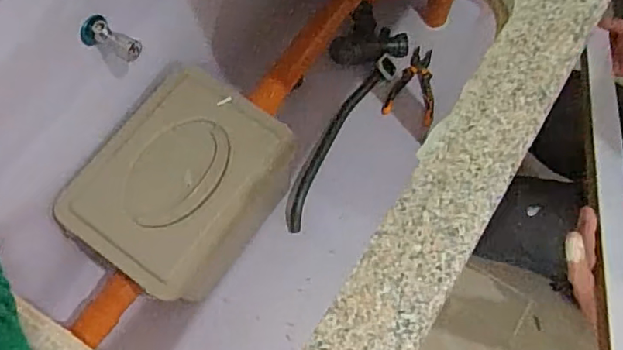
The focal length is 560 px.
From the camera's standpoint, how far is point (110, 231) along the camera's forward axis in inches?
34.52

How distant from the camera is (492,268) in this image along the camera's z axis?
1.25 meters

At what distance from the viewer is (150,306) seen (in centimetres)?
110.3

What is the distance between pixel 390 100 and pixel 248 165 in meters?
0.44

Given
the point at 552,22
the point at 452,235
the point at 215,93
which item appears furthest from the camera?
the point at 215,93

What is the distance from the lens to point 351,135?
1222 mm

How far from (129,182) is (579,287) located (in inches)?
26.15

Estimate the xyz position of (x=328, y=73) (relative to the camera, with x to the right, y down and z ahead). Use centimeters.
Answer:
(3.7, -22.7, 124.0)

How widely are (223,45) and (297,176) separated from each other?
327mm

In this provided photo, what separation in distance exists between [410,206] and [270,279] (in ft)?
2.43

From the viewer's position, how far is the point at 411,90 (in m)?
1.23

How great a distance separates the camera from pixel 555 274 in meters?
0.97

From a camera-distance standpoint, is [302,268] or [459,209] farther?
[302,268]

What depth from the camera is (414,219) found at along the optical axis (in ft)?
1.34

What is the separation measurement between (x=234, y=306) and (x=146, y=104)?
433 millimetres

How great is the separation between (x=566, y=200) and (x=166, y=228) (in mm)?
662

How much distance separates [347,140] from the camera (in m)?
1.22

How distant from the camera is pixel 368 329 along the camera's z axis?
38.2 centimetres

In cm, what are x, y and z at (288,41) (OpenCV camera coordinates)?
(-4.4, -25.5, 106.1)

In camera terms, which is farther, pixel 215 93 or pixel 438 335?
pixel 438 335

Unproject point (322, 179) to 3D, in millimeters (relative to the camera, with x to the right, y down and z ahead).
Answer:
(24, 9, 1192)

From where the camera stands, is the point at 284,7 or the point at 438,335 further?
the point at 438,335

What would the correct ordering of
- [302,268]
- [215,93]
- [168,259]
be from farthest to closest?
[302,268] > [215,93] > [168,259]
